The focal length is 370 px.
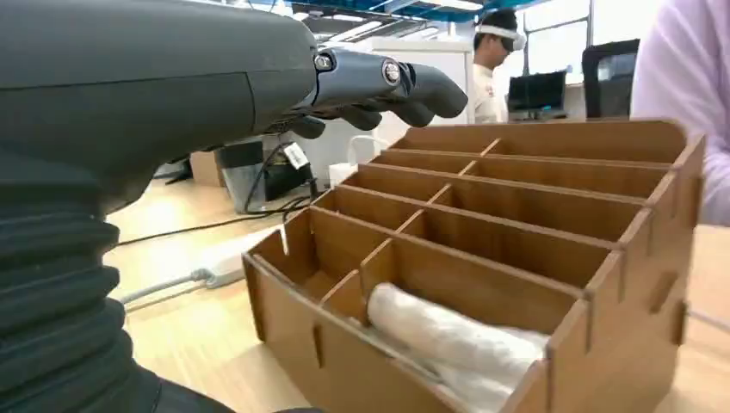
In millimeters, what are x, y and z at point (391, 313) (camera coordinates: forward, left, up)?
(167, -9, -48)

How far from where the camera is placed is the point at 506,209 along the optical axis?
0.18m

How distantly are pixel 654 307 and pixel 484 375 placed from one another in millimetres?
79

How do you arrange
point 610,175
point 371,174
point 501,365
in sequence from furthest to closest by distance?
point 371,174
point 610,175
point 501,365

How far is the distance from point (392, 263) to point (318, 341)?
0.169 ft

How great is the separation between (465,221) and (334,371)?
0.09m

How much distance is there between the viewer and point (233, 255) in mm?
361

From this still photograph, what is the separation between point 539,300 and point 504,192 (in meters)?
0.07

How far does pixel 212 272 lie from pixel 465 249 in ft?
0.87

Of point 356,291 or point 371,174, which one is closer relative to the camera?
point 356,291

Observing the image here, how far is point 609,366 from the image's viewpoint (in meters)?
0.13

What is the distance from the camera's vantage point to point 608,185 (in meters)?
0.17

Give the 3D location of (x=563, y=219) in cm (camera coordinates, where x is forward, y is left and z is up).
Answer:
(16.2, -8.5, -0.5)

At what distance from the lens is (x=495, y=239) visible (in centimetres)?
16.4

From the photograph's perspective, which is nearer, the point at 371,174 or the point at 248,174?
the point at 371,174

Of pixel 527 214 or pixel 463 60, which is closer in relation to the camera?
pixel 527 214

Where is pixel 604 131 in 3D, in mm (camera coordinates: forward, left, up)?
(189, -121, 40)

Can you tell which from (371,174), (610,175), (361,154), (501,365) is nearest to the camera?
(501,365)

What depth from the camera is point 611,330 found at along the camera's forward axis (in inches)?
4.84

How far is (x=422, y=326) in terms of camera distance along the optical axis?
150 mm

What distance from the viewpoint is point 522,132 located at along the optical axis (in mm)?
220

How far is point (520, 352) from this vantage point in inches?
4.73
